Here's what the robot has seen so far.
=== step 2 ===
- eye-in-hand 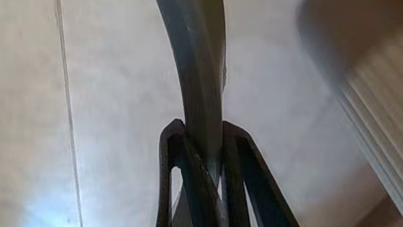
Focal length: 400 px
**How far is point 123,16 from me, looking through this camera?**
0.326 m

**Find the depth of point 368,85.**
0.278 m

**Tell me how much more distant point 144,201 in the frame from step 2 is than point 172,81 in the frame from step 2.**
0.151 m

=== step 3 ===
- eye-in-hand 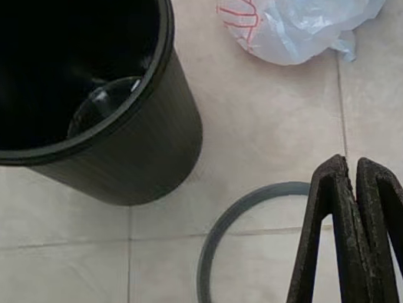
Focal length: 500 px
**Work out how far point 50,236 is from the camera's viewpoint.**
0.722 m

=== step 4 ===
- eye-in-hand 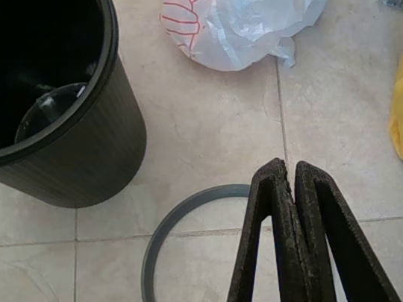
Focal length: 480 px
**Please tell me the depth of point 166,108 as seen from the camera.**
0.730 m

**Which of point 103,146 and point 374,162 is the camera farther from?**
Point 374,162

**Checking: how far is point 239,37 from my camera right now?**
0.630 m

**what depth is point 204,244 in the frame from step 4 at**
0.658 m

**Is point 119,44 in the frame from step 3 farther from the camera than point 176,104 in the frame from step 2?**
Yep

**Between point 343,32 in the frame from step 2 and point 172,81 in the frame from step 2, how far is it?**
0.171 m

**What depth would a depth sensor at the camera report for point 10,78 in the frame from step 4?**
0.702 m

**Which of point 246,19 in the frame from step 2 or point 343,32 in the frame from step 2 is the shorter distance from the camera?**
Point 343,32 in the frame from step 2

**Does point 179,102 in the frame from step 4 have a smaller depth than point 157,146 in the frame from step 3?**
Nope

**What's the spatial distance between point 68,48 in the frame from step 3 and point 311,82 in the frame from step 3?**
0.324 m

